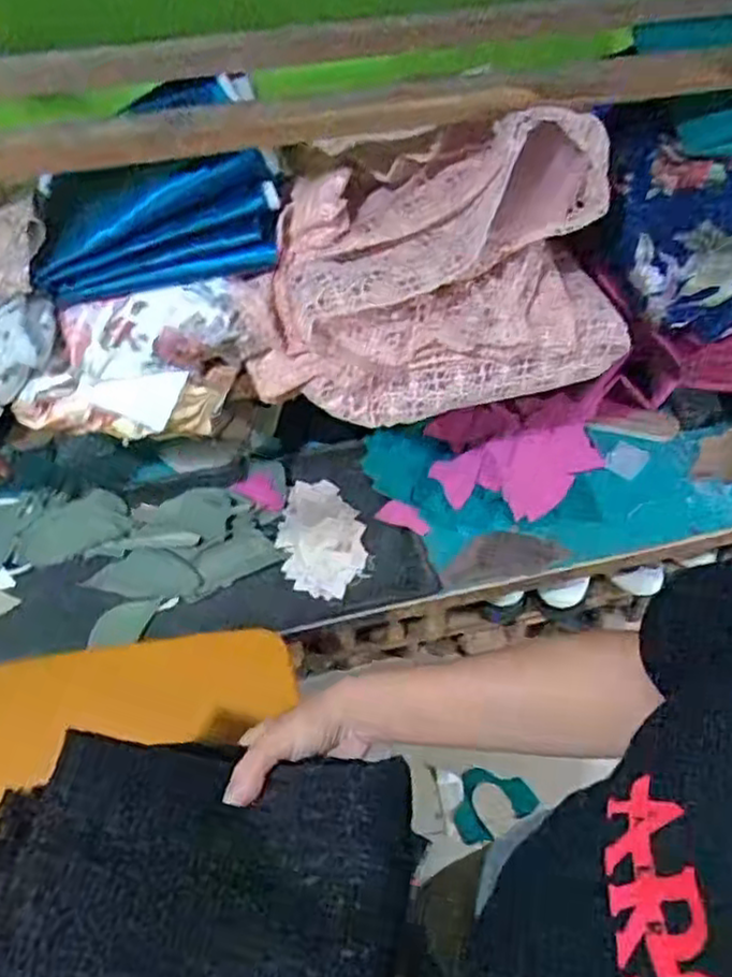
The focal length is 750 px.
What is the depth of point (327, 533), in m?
0.876
